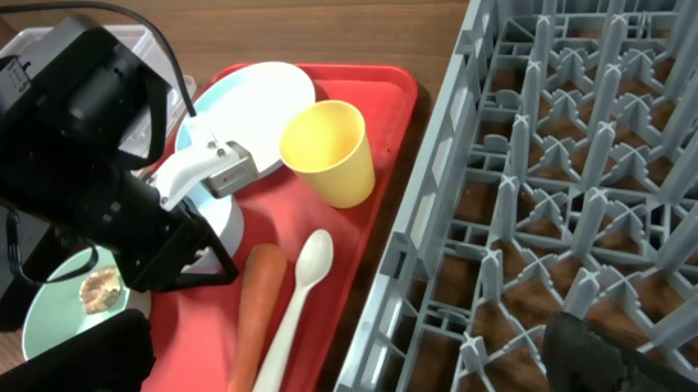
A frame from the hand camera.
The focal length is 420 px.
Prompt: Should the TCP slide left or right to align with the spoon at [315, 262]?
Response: left

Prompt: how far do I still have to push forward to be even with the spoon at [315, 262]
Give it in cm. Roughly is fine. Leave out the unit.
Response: 23

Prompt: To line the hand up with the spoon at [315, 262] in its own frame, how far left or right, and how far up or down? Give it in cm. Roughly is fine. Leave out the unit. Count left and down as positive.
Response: (3, 15)

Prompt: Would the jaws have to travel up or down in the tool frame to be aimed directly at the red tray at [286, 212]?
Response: down

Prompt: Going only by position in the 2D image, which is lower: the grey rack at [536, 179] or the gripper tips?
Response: the gripper tips

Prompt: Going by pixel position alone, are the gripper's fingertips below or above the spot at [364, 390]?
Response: above

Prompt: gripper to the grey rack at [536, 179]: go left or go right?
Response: right

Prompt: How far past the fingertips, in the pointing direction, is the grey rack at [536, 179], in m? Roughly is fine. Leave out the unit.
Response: 0.24

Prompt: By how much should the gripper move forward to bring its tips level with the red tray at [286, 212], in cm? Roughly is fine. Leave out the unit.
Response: 30

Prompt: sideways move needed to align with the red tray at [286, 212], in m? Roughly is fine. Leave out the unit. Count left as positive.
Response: 0.06

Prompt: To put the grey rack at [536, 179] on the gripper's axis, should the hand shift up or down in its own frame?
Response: down

